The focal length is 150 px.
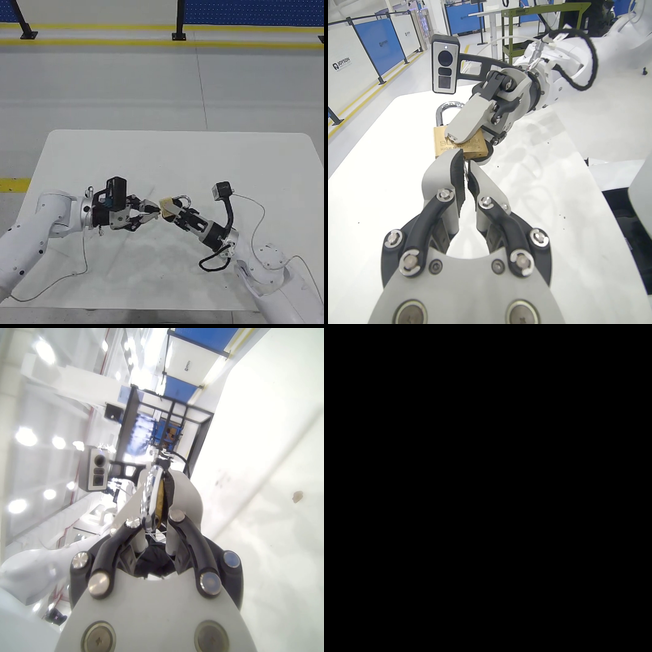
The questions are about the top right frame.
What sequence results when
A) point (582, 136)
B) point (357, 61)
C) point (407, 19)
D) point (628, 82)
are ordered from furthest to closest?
point (407, 19) → point (357, 61) → point (628, 82) → point (582, 136)

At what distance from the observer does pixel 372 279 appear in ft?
0.583

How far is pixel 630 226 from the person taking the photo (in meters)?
0.492

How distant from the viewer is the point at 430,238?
6.8 cm

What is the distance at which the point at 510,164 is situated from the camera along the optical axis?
310mm

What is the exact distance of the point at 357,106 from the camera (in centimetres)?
210.2

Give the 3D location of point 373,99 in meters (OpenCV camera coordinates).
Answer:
(-2.023, -1.091, 2.275)

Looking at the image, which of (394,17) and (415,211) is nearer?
(415,211)

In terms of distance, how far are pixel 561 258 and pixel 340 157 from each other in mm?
2074

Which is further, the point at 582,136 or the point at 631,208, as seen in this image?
the point at 582,136

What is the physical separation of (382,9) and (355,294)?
235.26 inches

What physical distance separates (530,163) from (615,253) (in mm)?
184

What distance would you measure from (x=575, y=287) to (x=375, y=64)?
4.027 metres

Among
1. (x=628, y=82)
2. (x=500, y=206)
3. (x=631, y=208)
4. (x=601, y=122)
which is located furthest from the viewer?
(x=628, y=82)

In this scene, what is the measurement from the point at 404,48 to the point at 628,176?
504.3 cm

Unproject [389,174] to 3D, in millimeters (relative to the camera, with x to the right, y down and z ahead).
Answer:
(-230, 29, 310)

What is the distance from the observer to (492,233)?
81mm

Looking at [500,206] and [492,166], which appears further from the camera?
[492,166]

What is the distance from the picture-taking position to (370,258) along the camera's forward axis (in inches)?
7.75

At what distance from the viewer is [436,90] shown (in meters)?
0.203

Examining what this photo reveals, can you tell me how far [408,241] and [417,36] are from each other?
5776 millimetres

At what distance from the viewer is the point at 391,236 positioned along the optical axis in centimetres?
6.6

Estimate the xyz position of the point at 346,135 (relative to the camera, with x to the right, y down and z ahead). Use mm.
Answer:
(-1835, -351, 1620)
